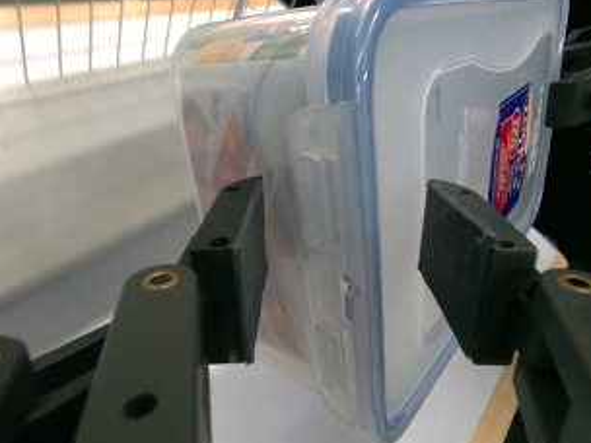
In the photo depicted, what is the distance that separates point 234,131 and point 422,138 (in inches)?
2.42

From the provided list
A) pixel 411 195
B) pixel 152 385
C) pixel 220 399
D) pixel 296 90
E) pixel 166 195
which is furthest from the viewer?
pixel 166 195

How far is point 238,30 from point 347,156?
0.073 meters

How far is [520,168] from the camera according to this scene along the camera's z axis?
0.215 meters

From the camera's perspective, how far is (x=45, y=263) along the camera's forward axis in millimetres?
251

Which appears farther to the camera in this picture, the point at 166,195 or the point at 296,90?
the point at 166,195

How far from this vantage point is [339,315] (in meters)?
0.127

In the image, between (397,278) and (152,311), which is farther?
(397,278)

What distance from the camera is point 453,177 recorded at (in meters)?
0.165

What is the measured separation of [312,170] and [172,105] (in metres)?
0.311

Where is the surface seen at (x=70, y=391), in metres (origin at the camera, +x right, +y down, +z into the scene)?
(-0.035, 0.027, 0.067)

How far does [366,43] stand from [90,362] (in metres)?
0.084

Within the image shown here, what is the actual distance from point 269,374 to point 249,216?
206 millimetres

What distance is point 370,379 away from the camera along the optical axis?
0.131 m

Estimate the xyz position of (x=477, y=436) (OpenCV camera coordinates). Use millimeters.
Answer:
(136, 161, 307)

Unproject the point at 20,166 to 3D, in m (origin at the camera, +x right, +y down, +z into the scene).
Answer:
(-0.180, -0.036, 0.285)

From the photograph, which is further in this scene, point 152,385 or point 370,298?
point 370,298

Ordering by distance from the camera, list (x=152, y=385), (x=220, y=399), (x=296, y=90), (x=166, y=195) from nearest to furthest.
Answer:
1. (x=152, y=385)
2. (x=296, y=90)
3. (x=220, y=399)
4. (x=166, y=195)

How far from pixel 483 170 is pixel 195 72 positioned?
0.419ft

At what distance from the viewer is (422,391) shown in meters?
0.168

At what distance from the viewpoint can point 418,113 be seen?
0.127 metres

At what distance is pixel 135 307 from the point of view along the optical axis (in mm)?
70

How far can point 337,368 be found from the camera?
13.9 cm
